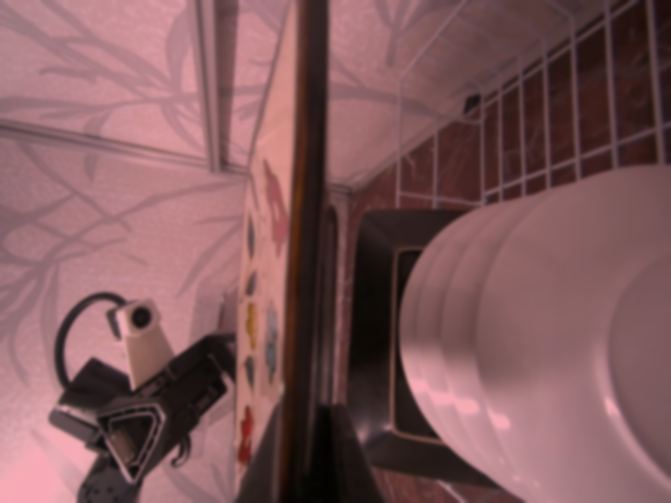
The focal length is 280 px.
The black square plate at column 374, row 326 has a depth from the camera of 23.9cm.
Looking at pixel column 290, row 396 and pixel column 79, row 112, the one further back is pixel column 79, row 112.
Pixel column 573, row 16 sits 33.3cm from the camera.
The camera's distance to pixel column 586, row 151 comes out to 30.3cm.
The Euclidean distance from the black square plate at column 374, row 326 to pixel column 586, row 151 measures 26.5cm.
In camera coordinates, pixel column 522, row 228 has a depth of 17.4cm.
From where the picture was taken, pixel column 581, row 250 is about 15.9cm away.
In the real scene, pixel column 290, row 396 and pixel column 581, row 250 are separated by 16.7cm, point to point.
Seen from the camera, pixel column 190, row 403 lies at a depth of 27.9cm.
